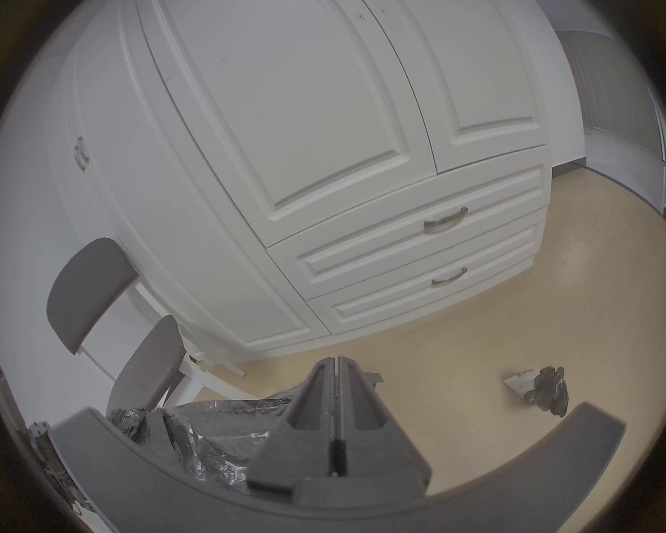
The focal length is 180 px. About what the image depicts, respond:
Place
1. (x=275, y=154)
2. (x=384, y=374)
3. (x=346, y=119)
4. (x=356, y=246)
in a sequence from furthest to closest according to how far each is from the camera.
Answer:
(x=384, y=374), (x=356, y=246), (x=275, y=154), (x=346, y=119)

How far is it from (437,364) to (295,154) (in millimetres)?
621

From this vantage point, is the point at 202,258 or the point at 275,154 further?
the point at 202,258

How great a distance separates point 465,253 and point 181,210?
27.98 inches

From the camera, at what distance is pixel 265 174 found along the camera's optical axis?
30.0 cm

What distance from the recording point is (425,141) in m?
0.269

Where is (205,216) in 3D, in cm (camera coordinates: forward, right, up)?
(33.8, -28.1, 11.2)

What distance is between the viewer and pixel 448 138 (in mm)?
261

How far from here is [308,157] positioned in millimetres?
288

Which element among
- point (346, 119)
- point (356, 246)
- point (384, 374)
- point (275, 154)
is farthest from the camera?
point (384, 374)

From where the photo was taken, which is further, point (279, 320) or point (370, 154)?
point (279, 320)

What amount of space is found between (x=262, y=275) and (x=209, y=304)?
24.5cm

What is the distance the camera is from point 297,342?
2.023ft

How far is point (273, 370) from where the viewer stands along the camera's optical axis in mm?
657

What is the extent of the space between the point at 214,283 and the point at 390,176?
509 mm

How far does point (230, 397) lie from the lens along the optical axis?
0.312 m

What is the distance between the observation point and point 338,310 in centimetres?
51.5

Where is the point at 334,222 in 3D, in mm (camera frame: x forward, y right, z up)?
(359, 5, 89)

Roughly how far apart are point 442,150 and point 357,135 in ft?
0.549

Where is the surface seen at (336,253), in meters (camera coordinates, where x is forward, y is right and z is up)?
(0.400, 0.008, 0.029)

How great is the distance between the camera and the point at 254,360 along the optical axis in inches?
28.46

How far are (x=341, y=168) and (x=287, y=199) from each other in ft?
0.387

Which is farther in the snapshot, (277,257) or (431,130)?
(277,257)
